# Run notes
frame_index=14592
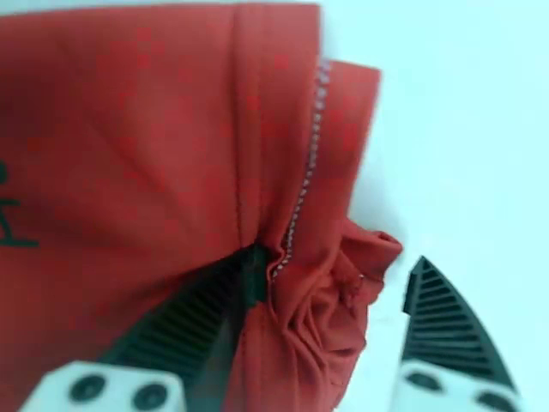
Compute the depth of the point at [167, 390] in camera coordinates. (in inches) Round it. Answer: approx. 3 inches
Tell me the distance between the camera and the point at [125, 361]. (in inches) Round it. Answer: approx. 3 inches
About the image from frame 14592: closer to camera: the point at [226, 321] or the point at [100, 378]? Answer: the point at [100, 378]
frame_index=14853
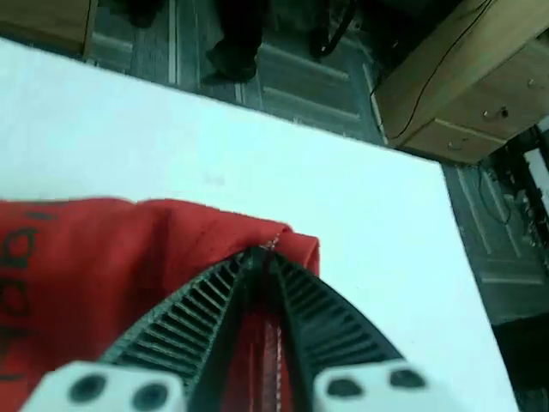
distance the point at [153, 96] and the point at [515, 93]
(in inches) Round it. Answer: approx. 61 inches
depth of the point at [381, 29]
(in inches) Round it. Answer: approx. 81 inches
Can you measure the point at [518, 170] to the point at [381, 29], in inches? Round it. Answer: approx. 40 inches
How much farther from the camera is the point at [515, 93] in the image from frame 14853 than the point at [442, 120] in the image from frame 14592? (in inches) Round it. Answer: 52 inches
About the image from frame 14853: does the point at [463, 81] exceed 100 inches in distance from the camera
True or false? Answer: false
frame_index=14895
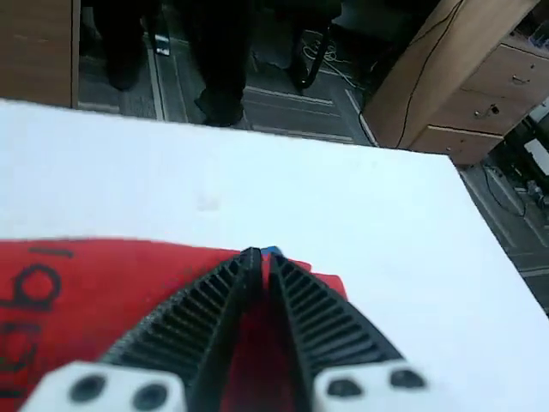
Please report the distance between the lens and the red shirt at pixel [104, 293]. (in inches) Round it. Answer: approx. 5 inches
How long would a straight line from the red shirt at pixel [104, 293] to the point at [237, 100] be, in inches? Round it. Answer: approx. 54 inches
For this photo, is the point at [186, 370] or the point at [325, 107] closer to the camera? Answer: the point at [186, 370]
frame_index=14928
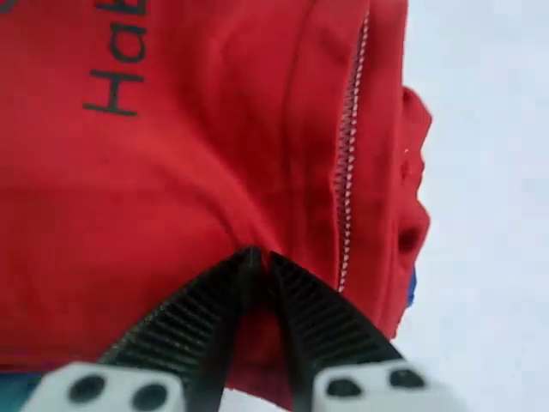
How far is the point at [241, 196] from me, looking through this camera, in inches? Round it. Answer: approx. 6 inches
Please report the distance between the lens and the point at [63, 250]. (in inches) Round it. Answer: approx. 5 inches
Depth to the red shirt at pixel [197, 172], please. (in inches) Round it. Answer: approx. 6 inches
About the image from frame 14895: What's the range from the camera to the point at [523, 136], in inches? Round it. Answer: approx. 77 inches
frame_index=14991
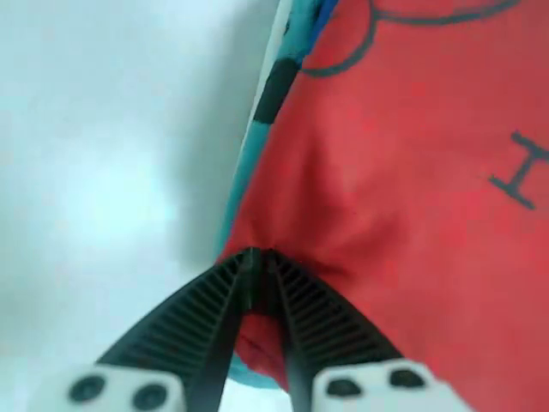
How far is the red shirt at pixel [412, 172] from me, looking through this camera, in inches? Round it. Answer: approx. 6 inches
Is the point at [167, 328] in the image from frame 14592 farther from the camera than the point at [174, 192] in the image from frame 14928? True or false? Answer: false
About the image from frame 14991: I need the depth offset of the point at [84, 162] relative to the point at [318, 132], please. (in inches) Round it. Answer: approx. 1 inch
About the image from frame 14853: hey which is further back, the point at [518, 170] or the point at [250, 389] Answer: the point at [518, 170]
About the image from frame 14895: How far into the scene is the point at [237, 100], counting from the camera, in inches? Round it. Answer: approx. 56 inches
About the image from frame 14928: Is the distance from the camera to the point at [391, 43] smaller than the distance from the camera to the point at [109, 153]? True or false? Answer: false
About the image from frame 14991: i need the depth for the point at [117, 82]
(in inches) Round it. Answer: approx. 6 inches
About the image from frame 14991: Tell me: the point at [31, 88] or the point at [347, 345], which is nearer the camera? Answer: the point at [347, 345]
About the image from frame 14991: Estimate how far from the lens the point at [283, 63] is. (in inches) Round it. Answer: approx. 5 inches
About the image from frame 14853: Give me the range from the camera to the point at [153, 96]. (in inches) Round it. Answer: approx. 10 inches
